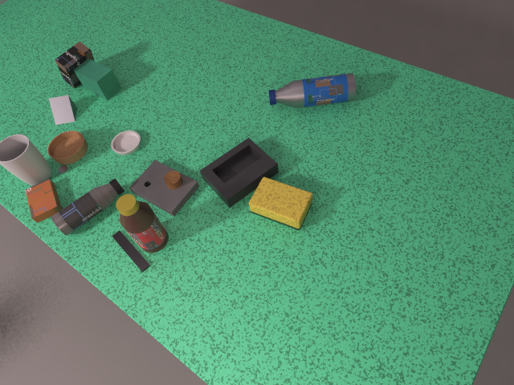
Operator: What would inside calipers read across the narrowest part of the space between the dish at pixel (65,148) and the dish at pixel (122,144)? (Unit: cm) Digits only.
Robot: 5.5
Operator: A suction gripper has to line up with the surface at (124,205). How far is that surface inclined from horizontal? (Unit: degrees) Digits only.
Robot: 0
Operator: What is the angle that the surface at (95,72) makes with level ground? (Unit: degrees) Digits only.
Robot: 0
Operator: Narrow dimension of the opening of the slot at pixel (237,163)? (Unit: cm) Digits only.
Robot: 4.0
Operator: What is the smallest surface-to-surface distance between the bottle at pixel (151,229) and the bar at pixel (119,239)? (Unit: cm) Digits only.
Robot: 0.8
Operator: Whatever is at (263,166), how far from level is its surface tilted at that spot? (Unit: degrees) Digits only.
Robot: 0
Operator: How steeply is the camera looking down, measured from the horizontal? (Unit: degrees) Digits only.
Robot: 57
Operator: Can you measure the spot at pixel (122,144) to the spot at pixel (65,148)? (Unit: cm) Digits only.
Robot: 12.3
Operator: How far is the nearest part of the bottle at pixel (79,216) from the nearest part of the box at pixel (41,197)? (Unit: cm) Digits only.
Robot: 2.5
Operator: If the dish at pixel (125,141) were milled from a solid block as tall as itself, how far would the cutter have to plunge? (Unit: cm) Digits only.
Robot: 0.8
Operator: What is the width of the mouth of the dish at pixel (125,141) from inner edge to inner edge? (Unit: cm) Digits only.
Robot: 5.4
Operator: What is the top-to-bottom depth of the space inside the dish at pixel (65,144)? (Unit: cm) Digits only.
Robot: 1.7
